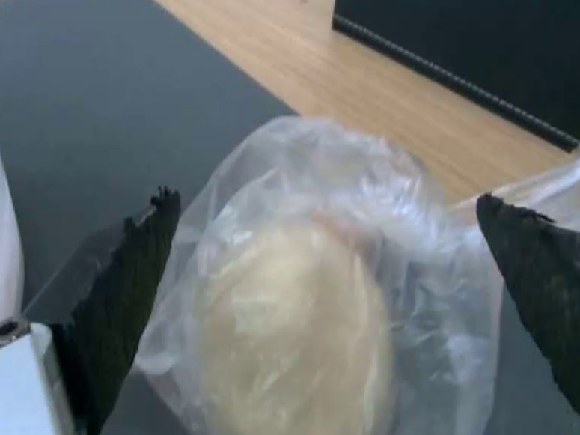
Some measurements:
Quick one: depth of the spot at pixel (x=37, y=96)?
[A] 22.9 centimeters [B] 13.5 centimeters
A
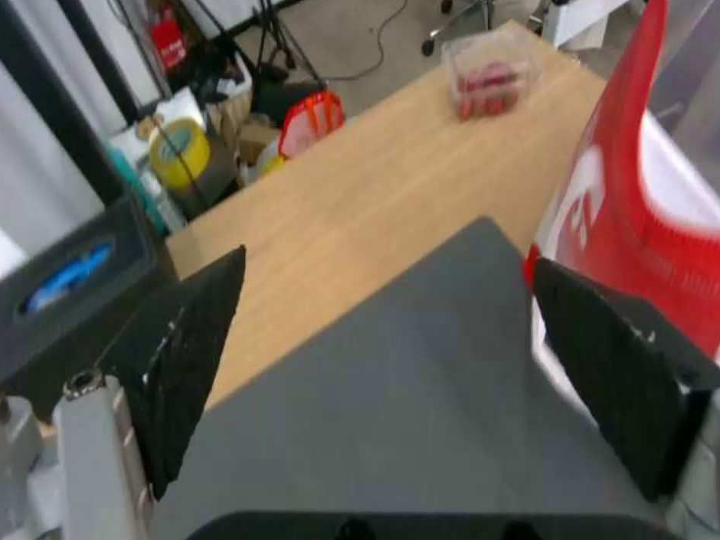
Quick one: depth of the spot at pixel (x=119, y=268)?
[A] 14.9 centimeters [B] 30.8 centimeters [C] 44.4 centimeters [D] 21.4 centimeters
C
